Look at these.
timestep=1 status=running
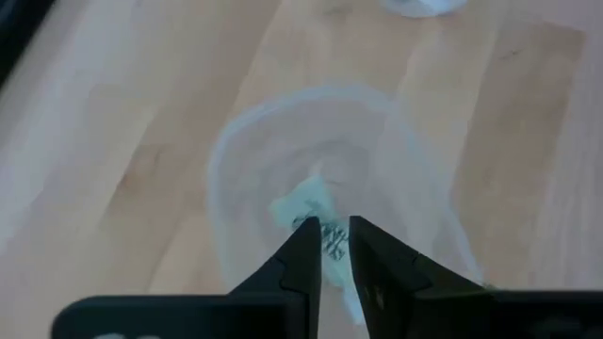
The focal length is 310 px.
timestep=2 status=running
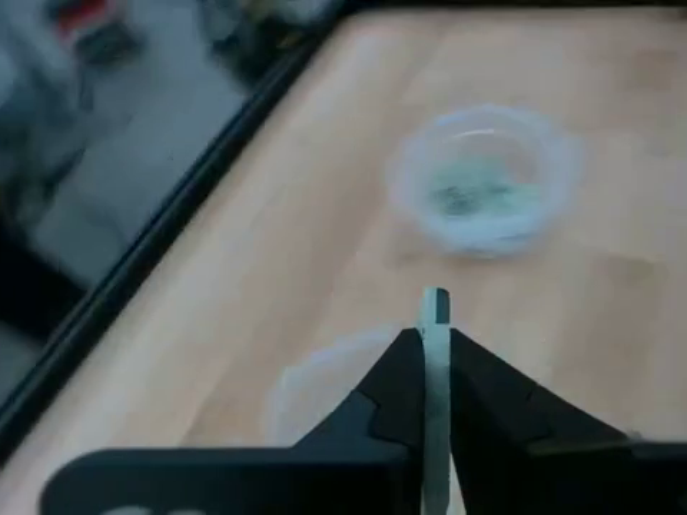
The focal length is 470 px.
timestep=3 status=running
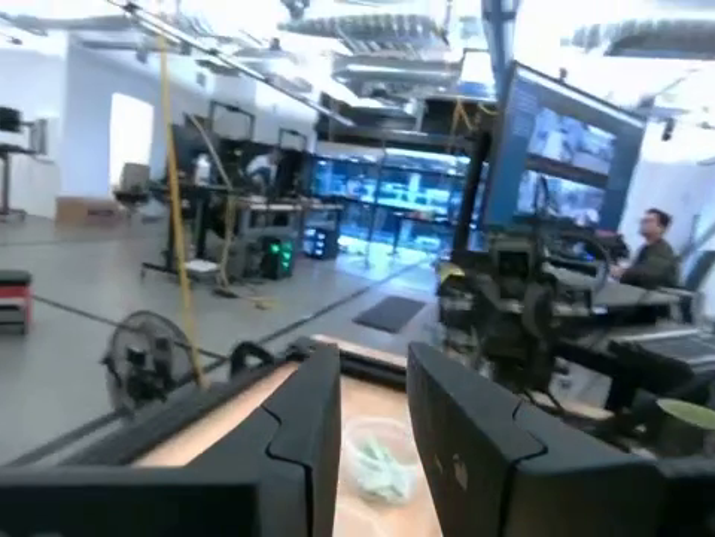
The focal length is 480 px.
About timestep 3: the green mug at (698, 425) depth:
58.9 cm
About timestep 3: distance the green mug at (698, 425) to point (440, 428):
65.5 cm
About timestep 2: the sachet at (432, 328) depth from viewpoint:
10.1 cm
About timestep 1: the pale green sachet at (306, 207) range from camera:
17.2 cm
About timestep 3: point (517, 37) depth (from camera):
418.0 cm
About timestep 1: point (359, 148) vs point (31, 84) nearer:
point (359, 148)
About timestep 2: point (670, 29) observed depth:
36.1 cm
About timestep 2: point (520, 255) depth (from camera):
28.5 cm
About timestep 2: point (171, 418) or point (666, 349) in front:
point (666, 349)
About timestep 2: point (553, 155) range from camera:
25.9 cm
